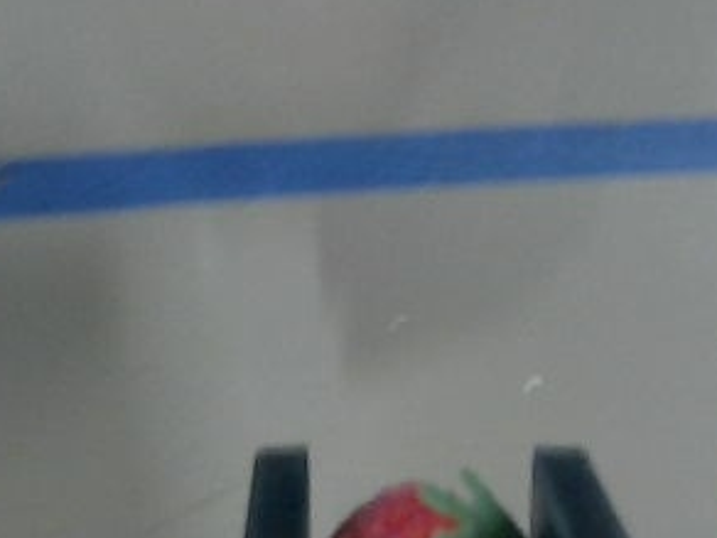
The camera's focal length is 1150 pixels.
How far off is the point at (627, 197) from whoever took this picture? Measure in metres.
0.193

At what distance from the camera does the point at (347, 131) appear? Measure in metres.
0.179

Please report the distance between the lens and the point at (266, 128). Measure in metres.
0.176

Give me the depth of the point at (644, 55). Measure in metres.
0.184

